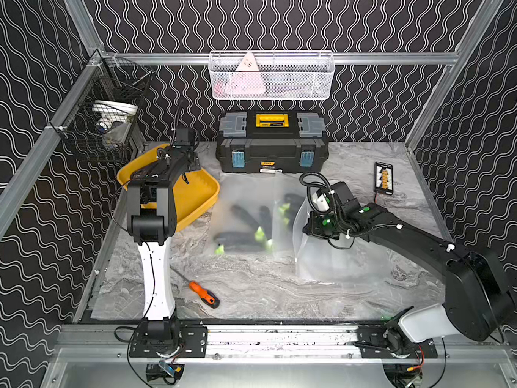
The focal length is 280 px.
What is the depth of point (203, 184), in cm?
109.4
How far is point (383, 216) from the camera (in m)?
0.610
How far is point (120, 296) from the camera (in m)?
0.838
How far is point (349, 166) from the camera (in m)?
1.156
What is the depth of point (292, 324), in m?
0.817
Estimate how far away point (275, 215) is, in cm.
98.1
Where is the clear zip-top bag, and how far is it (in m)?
(241, 223), 0.975 m
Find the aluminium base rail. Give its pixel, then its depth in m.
(82, 343), 0.768 m
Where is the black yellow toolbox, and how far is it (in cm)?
(262, 143), 99.9 cm
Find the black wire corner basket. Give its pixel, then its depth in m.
(101, 114), 0.904 m
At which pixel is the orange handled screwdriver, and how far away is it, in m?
(206, 296), 0.808 m
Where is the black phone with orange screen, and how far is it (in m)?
(382, 172), 1.111 m
